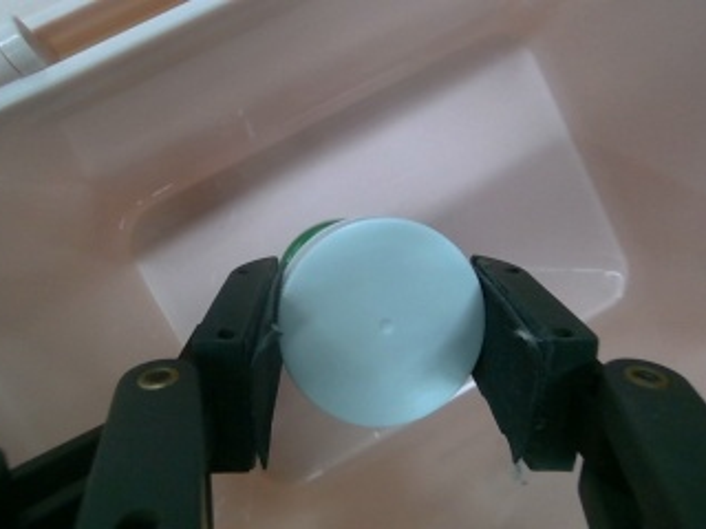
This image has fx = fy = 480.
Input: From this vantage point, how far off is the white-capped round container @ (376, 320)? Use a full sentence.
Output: The white-capped round container @ (376, 320) appears at a camera distance of 9.1 centimetres.
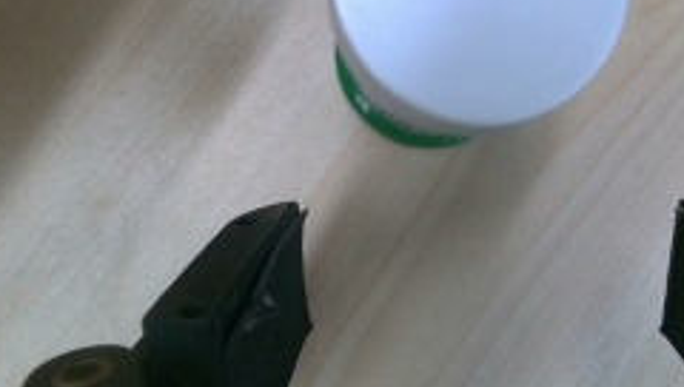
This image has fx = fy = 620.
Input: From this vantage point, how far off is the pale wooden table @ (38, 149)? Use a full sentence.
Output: The pale wooden table @ (38, 149) appears at a camera distance of 13.2 centimetres.
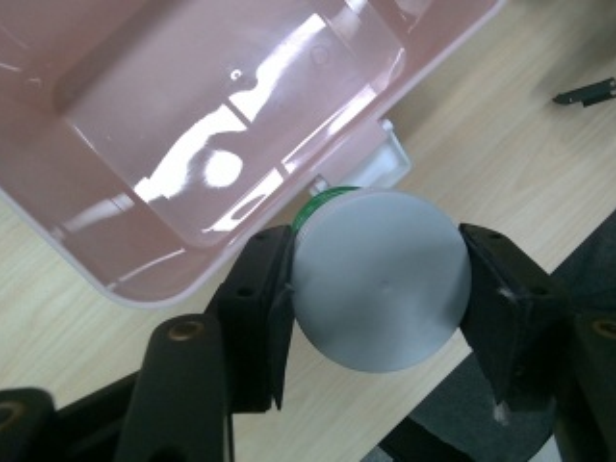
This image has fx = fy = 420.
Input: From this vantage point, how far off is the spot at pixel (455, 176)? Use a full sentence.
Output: The spot at pixel (455, 176) appears at a camera distance of 30.5 centimetres.
